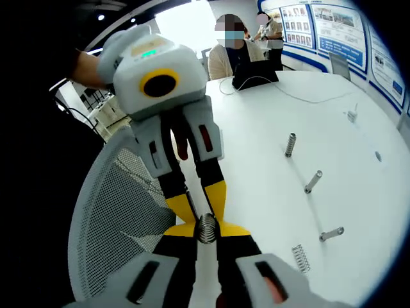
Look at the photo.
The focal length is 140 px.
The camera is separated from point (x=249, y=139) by 31.2 centimeters.
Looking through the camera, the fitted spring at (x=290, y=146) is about 23.0 centimeters away.
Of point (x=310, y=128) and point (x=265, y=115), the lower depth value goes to point (x=310, y=128).
